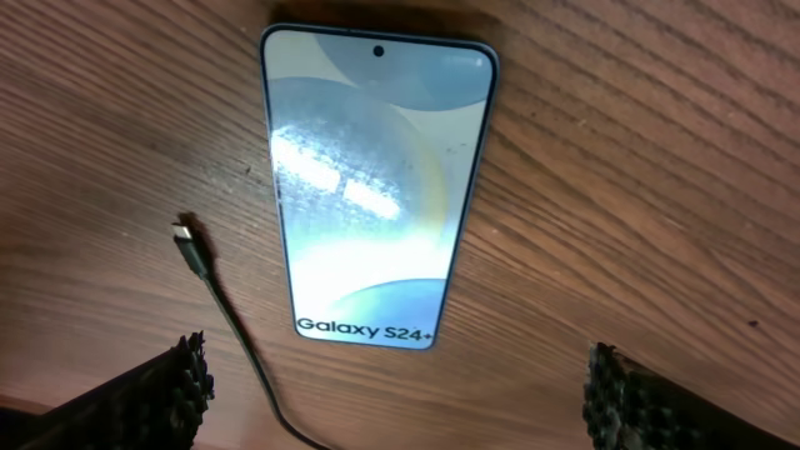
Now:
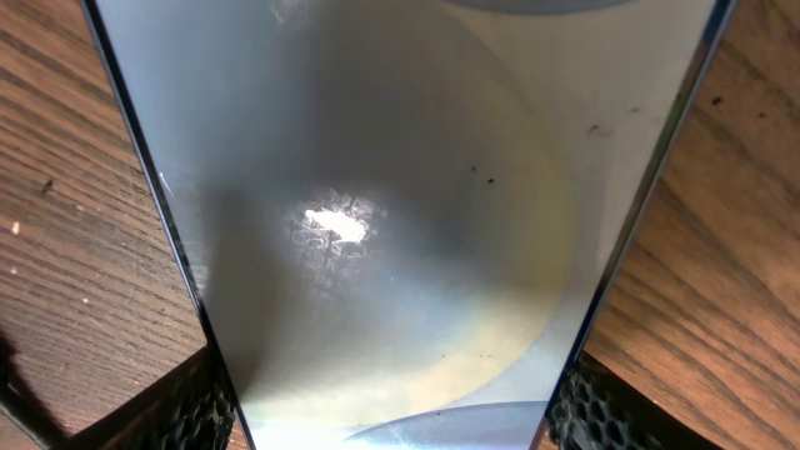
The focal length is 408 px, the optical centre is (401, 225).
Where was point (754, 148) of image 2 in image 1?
[557, 132]
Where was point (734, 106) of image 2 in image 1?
[541, 116]
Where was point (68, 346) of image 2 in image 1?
[242, 252]
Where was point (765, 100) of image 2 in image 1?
[554, 113]
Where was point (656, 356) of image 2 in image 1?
[548, 243]
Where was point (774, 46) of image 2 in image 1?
[549, 92]
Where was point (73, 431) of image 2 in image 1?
[237, 307]
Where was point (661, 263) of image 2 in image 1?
[533, 190]
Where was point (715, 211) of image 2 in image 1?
[550, 162]
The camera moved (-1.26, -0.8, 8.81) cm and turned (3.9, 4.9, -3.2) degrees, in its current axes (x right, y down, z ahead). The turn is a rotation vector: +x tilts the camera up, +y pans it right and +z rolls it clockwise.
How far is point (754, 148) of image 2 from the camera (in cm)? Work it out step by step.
Same point in image 1: (557, 132)
Lens distortion: small
Without the rotation = (557, 132) rotated by (-3.9, -4.9, 3.2) degrees = (521, 171)
Disparity in x = 521 - 754 = -233 px
Pixels from centre = 521 - 401 = 120 px
Depth = (focal length * move right - pixels from centre * move ahead) / disparity = (408 * (-1.26) - 120 * 8.81) / (-233) = (-514.08 - 1057.2) / (-233) = -1571.28 / (-233) = 6.7 cm
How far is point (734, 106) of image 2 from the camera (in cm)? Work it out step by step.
Same point in image 1: (541, 116)
Lens distortion: small
Without the rotation = (541, 116) rotated by (-3.9, -4.9, 3.2) degrees = (506, 154)
Disparity in x = 506 - 734 = -228 px
Pixels from centre = 506 - 401 = 105 px
Depth = (focal length * move right - pixels from centre * move ahead) / disparity = (408 * (-1.26) - 105 * 8.81) / (-228) = (-514.08 - 925.05) / (-228) = -1439.13 / (-228) = 6.3 cm
